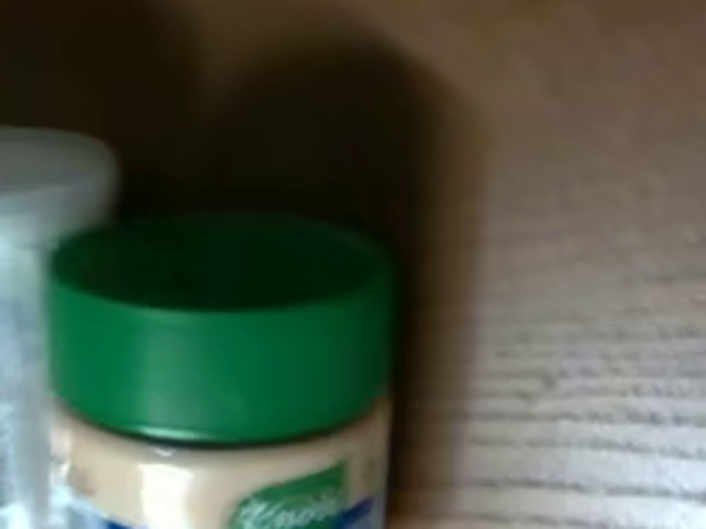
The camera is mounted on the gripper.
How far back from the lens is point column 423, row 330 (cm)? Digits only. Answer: 19.5
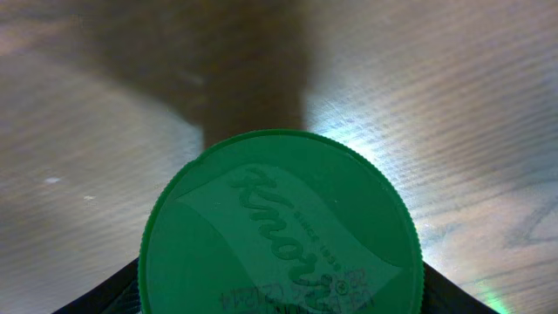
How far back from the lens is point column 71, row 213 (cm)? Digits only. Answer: 14.7
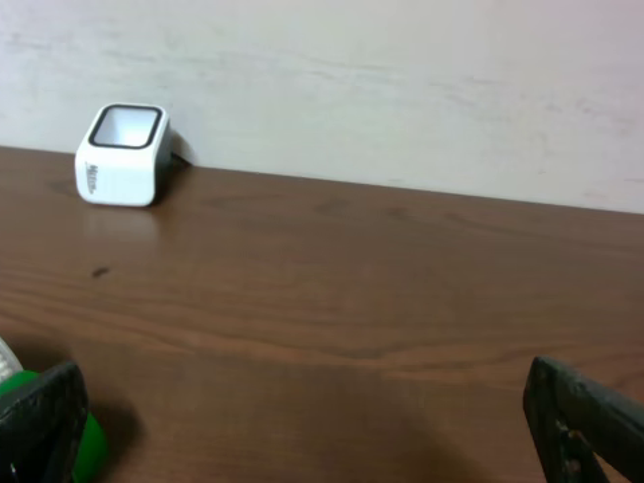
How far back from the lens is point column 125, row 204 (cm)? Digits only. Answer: 48.8
